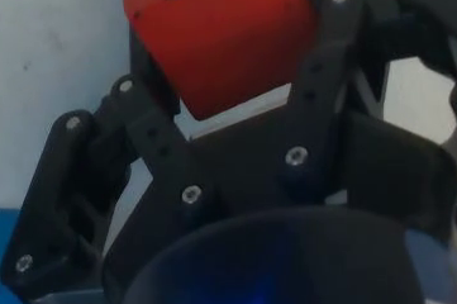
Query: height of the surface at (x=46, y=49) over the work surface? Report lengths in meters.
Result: 0.000m
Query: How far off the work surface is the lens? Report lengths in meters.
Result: 0.248m
